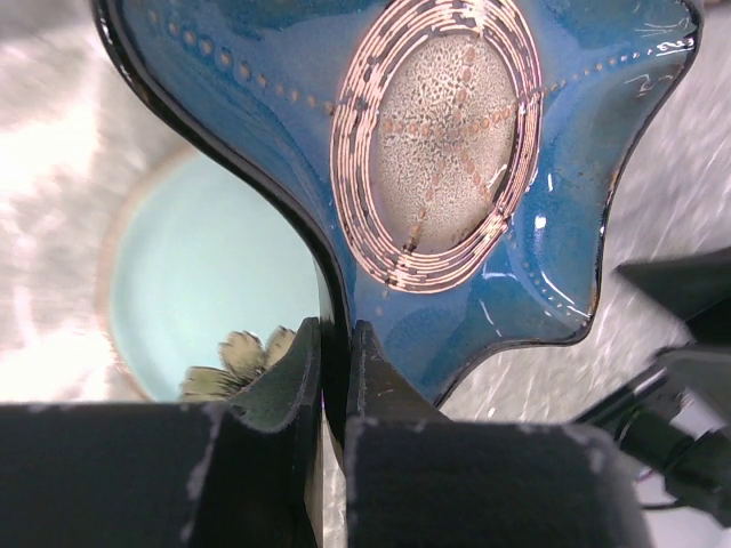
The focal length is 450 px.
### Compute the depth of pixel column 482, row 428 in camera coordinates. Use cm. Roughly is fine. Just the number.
3

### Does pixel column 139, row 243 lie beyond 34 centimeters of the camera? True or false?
False

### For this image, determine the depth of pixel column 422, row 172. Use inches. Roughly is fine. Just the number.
6

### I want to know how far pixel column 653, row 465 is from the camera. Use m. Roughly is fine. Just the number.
0.50

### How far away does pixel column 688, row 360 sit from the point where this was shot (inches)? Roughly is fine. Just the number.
10

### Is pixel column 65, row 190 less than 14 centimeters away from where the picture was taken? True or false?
False

